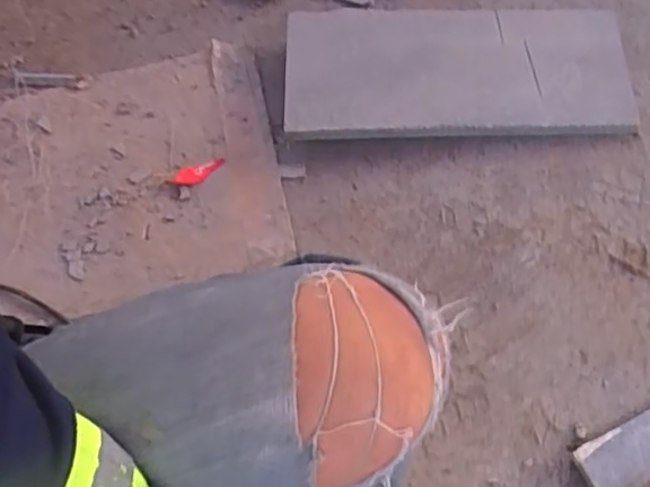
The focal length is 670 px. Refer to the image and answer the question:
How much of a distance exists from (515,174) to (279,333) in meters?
0.608

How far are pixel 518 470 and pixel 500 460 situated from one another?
2.1 centimetres

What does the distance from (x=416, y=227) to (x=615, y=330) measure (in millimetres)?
262

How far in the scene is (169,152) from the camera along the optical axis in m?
0.898

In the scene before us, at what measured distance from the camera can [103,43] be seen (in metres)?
1.017

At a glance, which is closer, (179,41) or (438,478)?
(438,478)

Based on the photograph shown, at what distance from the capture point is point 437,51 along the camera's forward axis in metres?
0.896

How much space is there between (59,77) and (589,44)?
0.717 m

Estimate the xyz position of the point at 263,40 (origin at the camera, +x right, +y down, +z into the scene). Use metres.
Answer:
(-0.082, -0.281, 0.949)

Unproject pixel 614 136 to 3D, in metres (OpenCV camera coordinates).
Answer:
(0.373, -0.138, 0.831)

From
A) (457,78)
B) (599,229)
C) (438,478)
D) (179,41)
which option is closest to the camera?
(438,478)

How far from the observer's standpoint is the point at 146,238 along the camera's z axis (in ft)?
2.787

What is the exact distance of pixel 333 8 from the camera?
0.957 m

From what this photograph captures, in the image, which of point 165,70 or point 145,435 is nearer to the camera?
point 145,435

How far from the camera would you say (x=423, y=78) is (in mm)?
873

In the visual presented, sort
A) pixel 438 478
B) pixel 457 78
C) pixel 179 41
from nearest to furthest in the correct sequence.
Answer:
pixel 438 478 < pixel 457 78 < pixel 179 41

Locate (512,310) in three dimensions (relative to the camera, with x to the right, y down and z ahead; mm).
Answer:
(217, 77, 755)

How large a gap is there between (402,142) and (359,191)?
8.4 cm

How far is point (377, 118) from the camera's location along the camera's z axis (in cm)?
83.7

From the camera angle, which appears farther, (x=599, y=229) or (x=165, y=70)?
(x=165, y=70)

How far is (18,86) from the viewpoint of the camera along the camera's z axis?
95.9cm

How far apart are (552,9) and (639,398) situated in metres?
0.567

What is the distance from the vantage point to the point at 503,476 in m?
0.679
